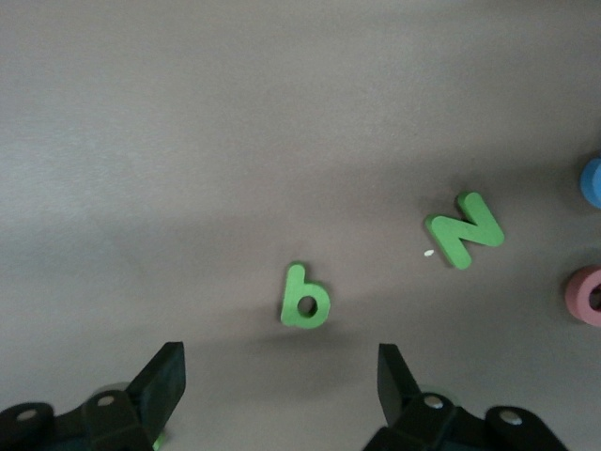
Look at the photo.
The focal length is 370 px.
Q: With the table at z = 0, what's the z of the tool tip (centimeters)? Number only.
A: 3.1
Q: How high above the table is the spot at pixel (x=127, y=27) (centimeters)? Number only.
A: 0.0
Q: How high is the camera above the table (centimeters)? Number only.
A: 18.5
